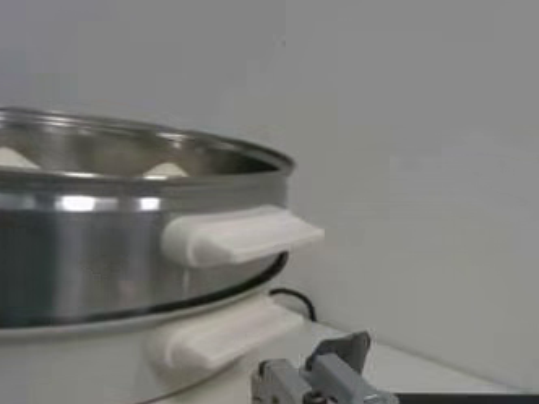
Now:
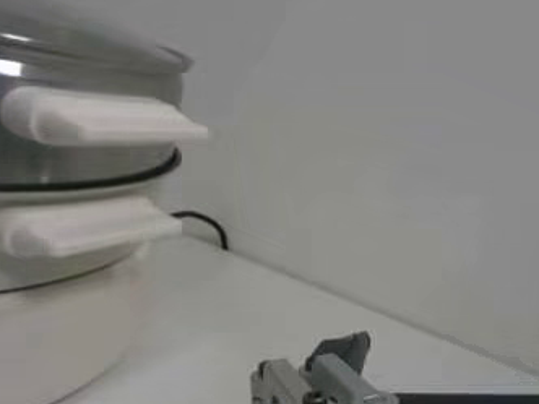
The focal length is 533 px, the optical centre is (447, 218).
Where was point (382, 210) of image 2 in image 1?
[462, 272]
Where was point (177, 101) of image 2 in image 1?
[285, 202]
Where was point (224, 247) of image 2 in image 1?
[313, 319]
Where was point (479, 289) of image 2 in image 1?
out of view
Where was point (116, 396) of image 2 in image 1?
out of view
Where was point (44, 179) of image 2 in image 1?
[190, 295]
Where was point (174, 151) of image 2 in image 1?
[282, 246]
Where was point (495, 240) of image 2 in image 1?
out of view
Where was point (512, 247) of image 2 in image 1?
out of view
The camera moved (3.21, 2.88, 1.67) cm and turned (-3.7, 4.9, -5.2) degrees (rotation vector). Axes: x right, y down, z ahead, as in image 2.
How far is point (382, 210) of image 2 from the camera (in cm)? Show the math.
Same point in image 1: (462, 272)
Lens distortion: small
Without the rotation = (462, 272) rotated by (3.7, -4.9, 5.2) degrees = (413, 237)
Disparity in x = 413 − 382 = 31 px
Pixels from centre = 413 − 447 = -34 px
Depth = (focal length × move right − pixels from centre × move ahead) / disparity = (533 × 3.21 − (-34) × 1.67) / 31 = (1710.93 − (-56.78)) / 31 = 1767.71 / 31 = 57.0 cm
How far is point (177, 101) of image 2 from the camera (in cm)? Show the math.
Same point in image 1: (285, 202)
Lens distortion: small
Without the rotation = (285, 202) rotated by (3.7, -4.9, 5.2) degrees = (237, 149)
Disparity in x = 237 − 177 = 60 px
Pixels from centre = 237 − 447 = -210 px
Depth = (focal length × move right − pixels from centre × move ahead) / disparity = (533 × 3.21 − (-210) × 1.67) / 60 = (1710.93 − (-350.7)) / 60 = 2061.63 / 60 = 34.4 cm
